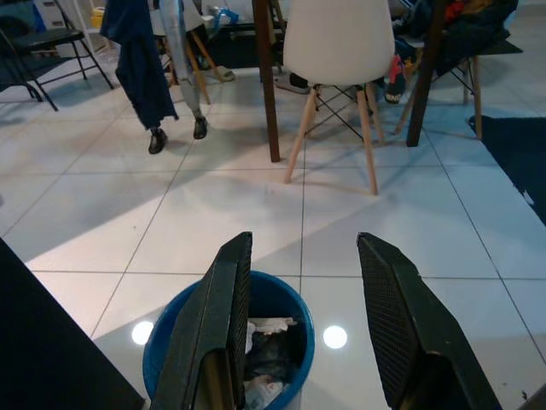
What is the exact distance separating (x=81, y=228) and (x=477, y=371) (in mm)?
1339

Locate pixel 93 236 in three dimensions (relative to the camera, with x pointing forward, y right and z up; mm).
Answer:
(1168, -607, -118)

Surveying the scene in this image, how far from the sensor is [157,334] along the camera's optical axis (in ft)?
1.926

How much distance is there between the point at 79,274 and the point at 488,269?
1.195 meters

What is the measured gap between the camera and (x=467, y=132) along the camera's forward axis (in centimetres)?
149.5

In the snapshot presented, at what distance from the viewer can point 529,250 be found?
1.007 metres

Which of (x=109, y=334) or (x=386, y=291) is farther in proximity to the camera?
(x=109, y=334)

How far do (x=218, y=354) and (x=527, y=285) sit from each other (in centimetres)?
112.2

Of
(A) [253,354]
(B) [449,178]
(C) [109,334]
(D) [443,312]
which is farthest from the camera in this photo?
(B) [449,178]

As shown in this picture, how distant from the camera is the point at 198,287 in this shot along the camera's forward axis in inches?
3.11

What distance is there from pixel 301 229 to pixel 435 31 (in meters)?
0.804

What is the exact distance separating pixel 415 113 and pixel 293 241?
2.397 feet

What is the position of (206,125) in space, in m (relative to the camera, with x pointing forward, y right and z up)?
(1.633, -0.315, 0.358)

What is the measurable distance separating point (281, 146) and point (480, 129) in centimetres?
83.6

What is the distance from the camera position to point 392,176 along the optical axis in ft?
4.283

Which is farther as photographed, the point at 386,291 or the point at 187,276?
the point at 187,276

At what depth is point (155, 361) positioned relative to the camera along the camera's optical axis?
56.9cm

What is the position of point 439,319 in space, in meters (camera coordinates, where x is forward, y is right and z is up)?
(0.070, 0.034, -0.024)

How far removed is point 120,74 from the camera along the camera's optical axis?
4.272ft

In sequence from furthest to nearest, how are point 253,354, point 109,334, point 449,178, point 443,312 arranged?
point 449,178, point 109,334, point 253,354, point 443,312

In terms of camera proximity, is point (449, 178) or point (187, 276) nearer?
point (187, 276)

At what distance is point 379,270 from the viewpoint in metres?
0.088

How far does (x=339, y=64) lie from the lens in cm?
100.5
